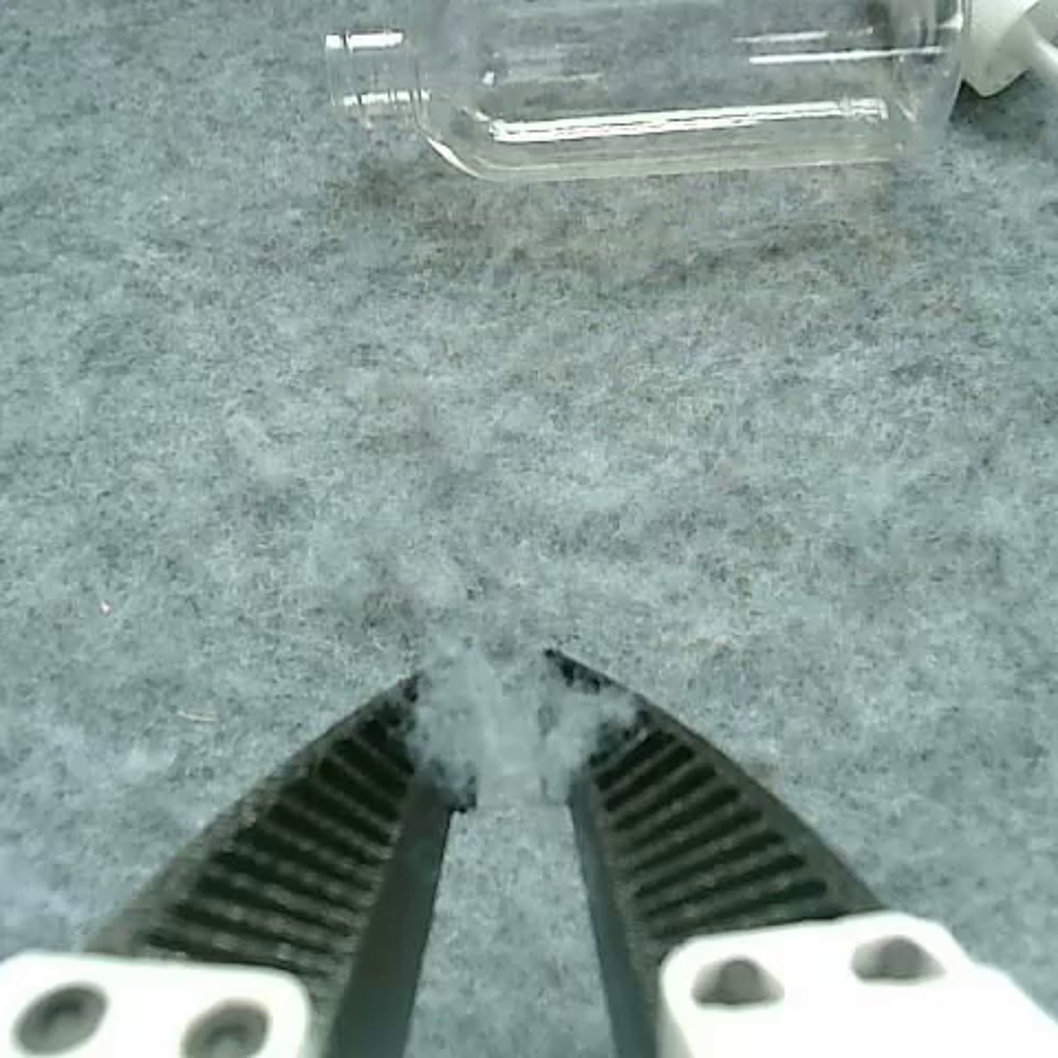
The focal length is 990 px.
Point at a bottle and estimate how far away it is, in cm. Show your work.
Location: (525, 89)
Edge pixels: (331, 90), (955, 90)
Size in the image = 955 - 331 = 624 px
True size ~ 12.9 cm
Distance = focal length * true size / size in the image = 990 * 12.9 / 624 = 20.5 cm
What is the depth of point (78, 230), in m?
0.20
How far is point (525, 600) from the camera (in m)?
0.17
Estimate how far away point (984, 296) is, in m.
0.19
